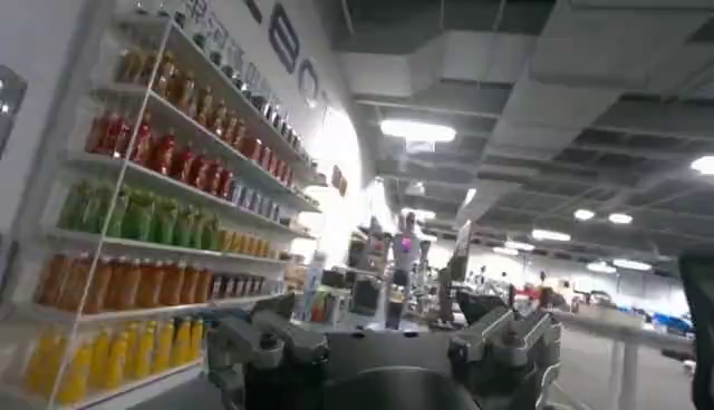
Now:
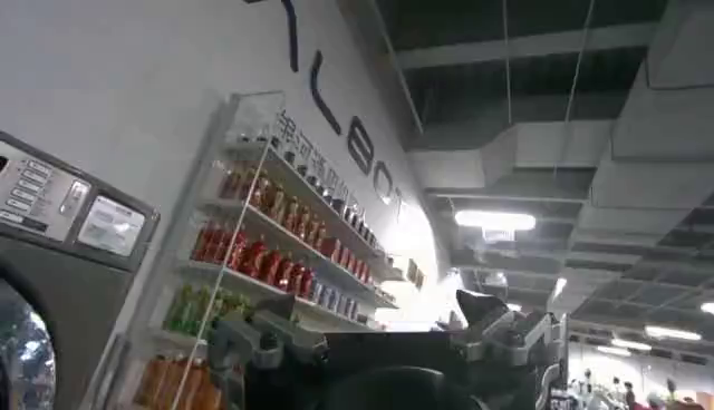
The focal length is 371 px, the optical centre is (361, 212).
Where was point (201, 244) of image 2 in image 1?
[96, 134]
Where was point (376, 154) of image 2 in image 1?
[302, 51]
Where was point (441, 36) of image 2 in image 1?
out of view
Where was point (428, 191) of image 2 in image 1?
[356, 96]
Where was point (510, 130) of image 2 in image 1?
[440, 37]
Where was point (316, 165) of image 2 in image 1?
[232, 55]
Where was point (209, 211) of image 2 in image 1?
[102, 96]
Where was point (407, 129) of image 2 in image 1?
[336, 26]
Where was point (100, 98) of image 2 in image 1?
out of view
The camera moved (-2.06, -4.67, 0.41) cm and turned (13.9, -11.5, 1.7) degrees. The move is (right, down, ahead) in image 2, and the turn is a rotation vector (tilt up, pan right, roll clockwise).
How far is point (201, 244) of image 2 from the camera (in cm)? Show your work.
In image 1: (96, 134)
Lens distortion: small
Corrected for the turn = (96, 134) rotated by (-13.9, 11.5, -1.7) degrees = (198, 235)
Parallax in y = 235 − 244 = -9 px, too small to triangulate
Estimated depth ≈ 180.1 cm
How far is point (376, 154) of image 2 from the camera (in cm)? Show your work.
In image 1: (302, 51)
Lens distortion: small
Corrected for the turn = (302, 51) rotated by (-13.9, 11.5, -1.7) degrees = (376, 152)
Parallax in y = 152 − 154 = -2 px, too small to triangulate
Estimated depth ≈ 404.3 cm
